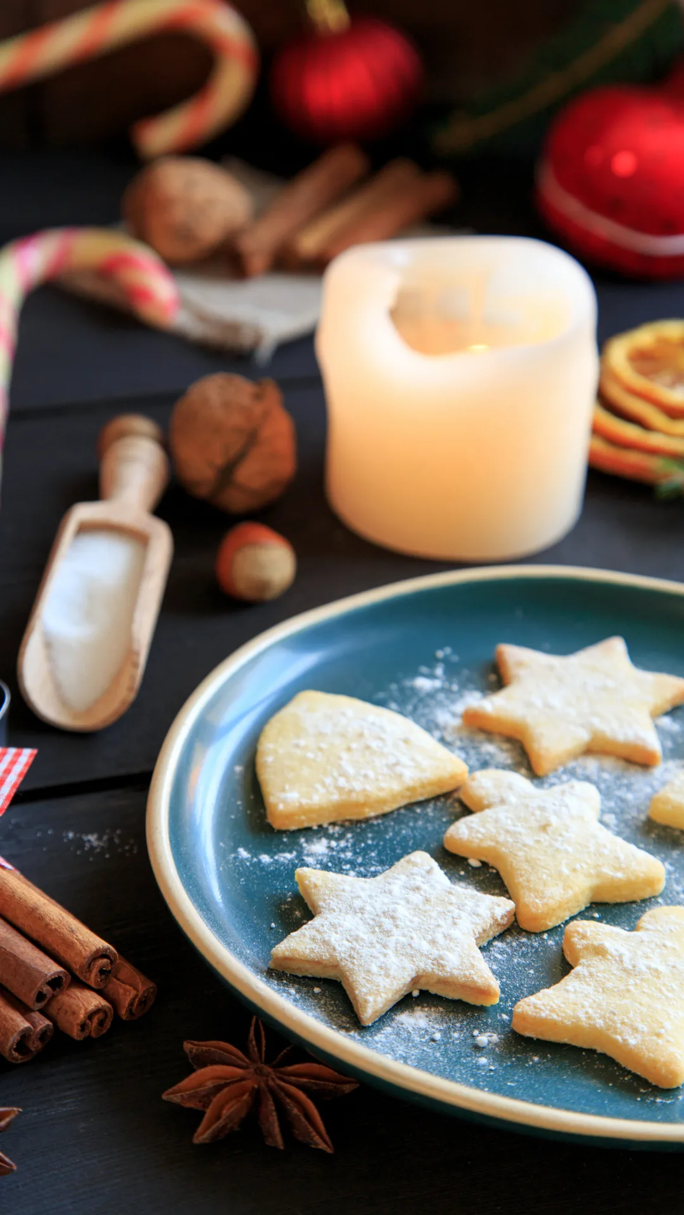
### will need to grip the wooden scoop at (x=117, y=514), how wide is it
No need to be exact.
3 centimeters.

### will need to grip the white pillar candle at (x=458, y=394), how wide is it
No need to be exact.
7 centimeters.

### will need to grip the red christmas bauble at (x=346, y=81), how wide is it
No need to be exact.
6 centimeters.

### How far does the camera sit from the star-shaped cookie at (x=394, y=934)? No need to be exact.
41 centimeters.

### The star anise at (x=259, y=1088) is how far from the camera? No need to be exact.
40 centimeters.

